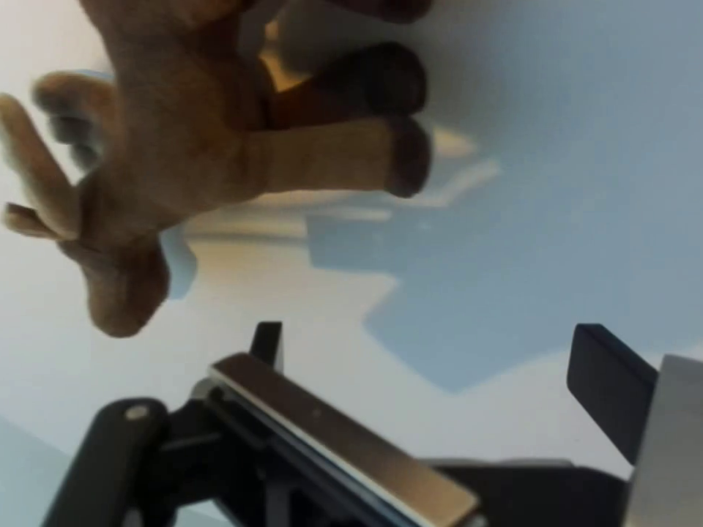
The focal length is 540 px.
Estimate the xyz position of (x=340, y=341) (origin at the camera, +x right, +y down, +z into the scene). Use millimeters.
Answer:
(-7, 49, 337)

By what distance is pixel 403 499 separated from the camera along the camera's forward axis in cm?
7.4

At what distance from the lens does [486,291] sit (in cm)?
29.8

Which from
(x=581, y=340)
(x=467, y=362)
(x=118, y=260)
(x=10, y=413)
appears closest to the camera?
(x=581, y=340)

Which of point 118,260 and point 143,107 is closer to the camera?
point 143,107

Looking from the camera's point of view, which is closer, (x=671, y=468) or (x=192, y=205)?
(x=671, y=468)

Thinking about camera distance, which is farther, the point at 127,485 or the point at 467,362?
the point at 467,362

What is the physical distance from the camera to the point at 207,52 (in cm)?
17.1

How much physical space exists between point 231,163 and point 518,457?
0.328 metres

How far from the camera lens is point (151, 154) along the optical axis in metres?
0.180

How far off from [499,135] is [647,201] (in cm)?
7.8

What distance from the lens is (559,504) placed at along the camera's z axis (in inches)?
3.37

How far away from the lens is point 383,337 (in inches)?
13.04

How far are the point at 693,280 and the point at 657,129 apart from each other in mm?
93

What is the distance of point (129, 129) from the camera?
180mm

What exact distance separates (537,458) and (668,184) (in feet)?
0.779

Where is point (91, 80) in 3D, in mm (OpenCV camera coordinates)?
(-98, -69, 199)

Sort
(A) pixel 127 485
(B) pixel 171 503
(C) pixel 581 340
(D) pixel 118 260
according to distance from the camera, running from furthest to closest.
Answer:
(D) pixel 118 260, (C) pixel 581 340, (B) pixel 171 503, (A) pixel 127 485

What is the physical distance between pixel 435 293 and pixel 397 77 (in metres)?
0.135

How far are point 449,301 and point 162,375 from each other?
0.216 metres

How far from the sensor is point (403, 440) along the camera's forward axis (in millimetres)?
407

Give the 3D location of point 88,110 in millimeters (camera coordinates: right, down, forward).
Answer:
(-99, -58, 199)

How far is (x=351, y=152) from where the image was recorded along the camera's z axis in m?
0.190
